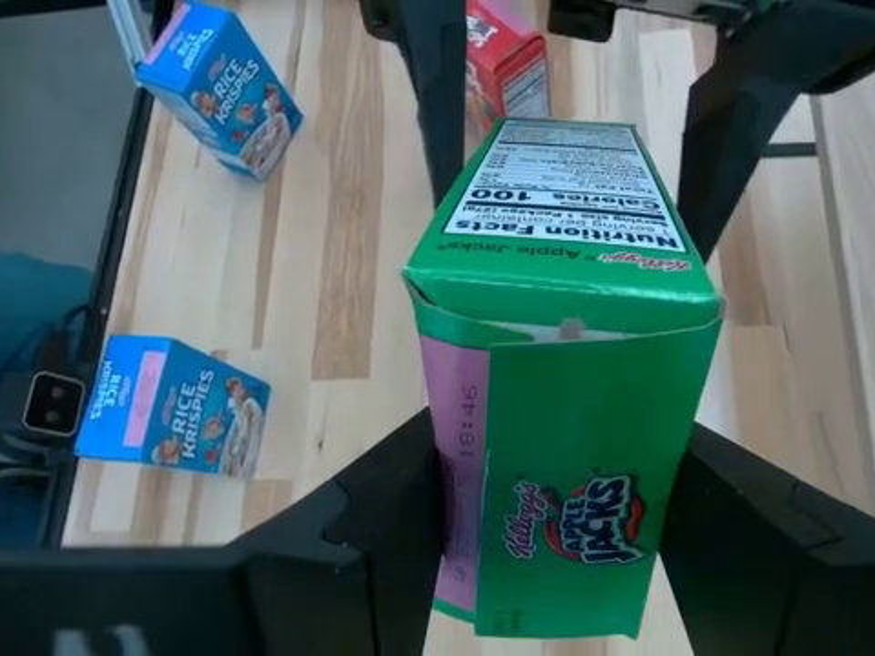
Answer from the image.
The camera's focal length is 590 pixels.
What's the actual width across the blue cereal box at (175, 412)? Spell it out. Seven centimetres.
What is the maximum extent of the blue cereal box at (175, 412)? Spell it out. Twelve centimetres.
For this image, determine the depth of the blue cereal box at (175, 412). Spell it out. Thirty-five centimetres.
